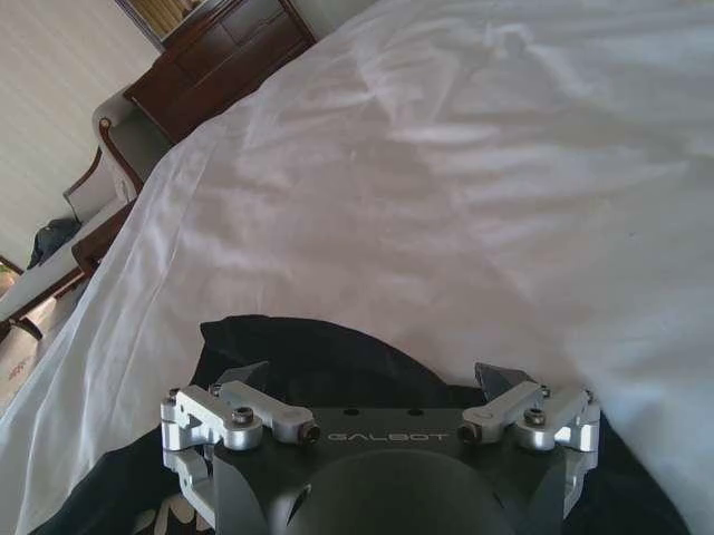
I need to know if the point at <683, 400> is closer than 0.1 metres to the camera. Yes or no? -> no
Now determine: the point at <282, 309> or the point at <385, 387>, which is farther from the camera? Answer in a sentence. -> Between the point at <385, 387> and the point at <282, 309>, the one that lies farther from the camera is the point at <282, 309>.
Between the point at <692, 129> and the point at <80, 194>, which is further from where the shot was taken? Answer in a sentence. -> Between the point at <80, 194> and the point at <692, 129>, the object deeper in the scene is the point at <80, 194>.
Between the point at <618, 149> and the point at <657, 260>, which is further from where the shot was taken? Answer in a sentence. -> Depth comparison of the point at <657, 260> and the point at <618, 149>: the farther is the point at <618, 149>.
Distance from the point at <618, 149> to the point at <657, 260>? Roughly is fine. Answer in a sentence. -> The direct distance between the point at <657, 260> and the point at <618, 149> works out to 0.11 metres.
